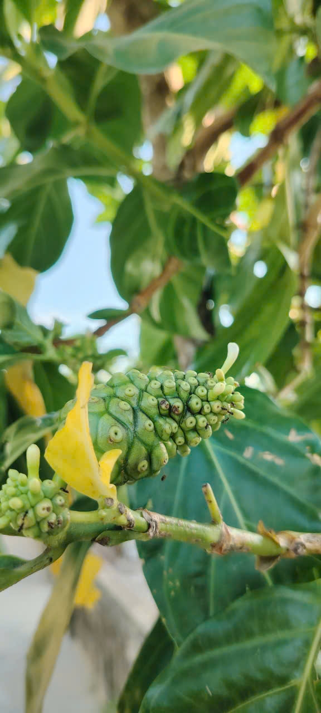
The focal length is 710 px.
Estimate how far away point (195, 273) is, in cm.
54.2
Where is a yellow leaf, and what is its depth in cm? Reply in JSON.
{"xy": [81, 447], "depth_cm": 23.3}
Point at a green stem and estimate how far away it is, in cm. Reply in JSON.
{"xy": [169, 531], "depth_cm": 25.6}
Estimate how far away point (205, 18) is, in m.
0.385
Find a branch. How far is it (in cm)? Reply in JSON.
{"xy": [136, 299], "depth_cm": 48.8}
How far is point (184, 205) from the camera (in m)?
0.466
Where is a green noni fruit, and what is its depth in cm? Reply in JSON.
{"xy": [157, 416], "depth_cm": 25.9}
